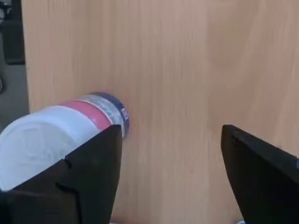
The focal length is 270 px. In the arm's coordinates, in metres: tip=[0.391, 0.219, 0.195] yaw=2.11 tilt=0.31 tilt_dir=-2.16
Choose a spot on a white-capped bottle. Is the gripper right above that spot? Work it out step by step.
White-capped bottle: pixel (57, 146)
Spot straight below the gripper: (179, 113)
Error right in the picture ~ -0.039 m
Error up in the picture ~ 0.000 m
Picture right, in the arm's axes = (cos(yaw), sin(yaw)) = (cos(2.11), sin(2.11)) = (-0.513, 0.858)
Picture up, in the arm's axes = (-sin(yaw), cos(yaw)) = (-0.858, -0.513)
Move = error right * picture right + error up * picture up = -0.039 * (-0.513, 0.858) + 0.000 * (-0.858, -0.513) = (0.020, -0.033) m
Goal = tip + move = (0.391, 0.219) + (0.020, -0.033) = (0.411, 0.186) m
Distance to move = sqrt(0.020**2 + (-0.033)**2) = 0.039 m
Lined up (within 0.02 m)? 0.039 >= 0.02, so no
